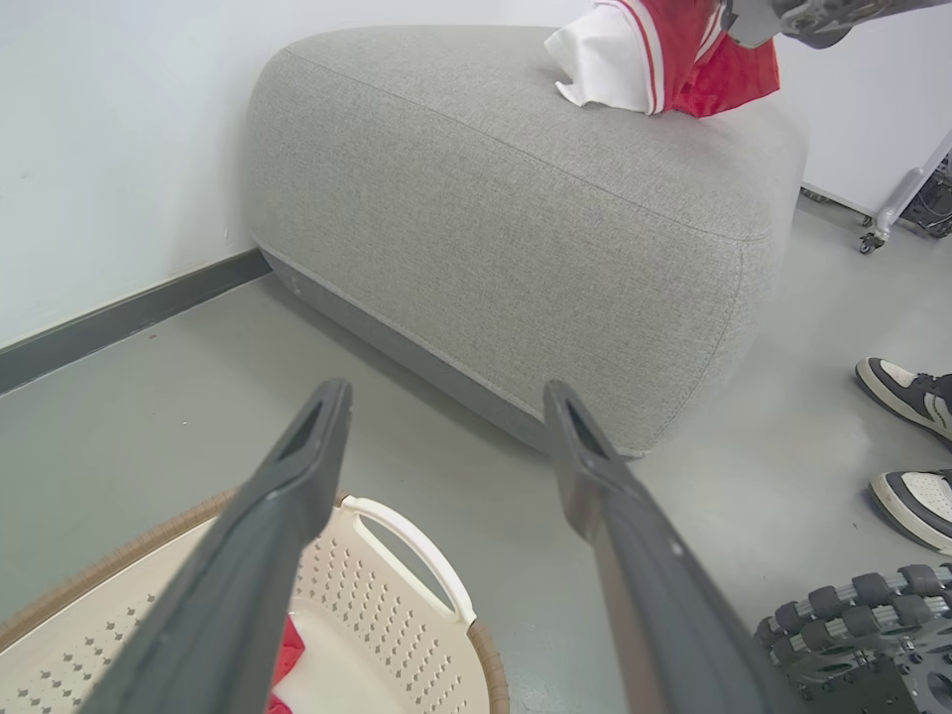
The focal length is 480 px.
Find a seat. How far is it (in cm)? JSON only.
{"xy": [500, 199], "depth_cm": 38.1}
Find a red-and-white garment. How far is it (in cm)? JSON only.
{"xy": [678, 69], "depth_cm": 40.8}
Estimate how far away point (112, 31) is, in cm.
39.1
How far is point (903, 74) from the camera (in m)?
1.17
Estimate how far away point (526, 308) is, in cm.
40.3
